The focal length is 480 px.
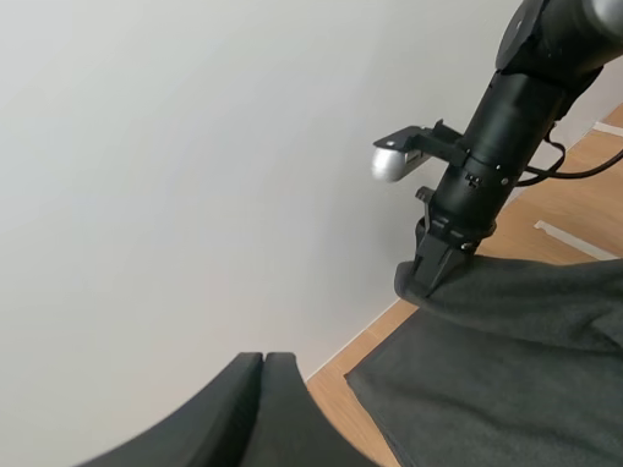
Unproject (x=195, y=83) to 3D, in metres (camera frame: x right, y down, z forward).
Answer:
(-0.101, -0.131, 0.419)

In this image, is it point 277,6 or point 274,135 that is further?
point 274,135

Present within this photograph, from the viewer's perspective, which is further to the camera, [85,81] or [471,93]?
[471,93]

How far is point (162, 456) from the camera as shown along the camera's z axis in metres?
0.07

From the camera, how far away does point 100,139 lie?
1.339ft

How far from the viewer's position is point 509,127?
0.36m

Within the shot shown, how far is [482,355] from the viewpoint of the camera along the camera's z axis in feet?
1.63

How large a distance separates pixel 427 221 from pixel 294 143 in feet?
0.52

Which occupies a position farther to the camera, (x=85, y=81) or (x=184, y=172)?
(x=184, y=172)

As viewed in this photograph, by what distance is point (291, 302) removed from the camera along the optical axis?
56.1 centimetres

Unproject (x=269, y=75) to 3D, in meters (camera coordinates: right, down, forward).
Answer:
(-0.038, -0.145, 0.441)

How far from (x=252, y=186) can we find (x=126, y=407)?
0.964 ft

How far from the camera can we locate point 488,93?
37.2 centimetres

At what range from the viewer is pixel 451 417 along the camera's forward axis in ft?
1.54

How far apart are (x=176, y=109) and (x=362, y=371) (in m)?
0.36

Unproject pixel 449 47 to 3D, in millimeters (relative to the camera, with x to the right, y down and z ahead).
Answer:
(144, -195, 500)

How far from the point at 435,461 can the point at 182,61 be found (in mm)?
434

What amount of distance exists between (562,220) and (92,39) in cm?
51.8

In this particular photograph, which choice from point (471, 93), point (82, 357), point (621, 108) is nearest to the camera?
point (82, 357)

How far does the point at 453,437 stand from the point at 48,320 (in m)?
0.41

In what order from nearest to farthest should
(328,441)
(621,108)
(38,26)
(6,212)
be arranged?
(328,441) < (38,26) < (6,212) < (621,108)

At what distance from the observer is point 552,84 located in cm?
34.9

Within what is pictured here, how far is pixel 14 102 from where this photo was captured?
1.218ft
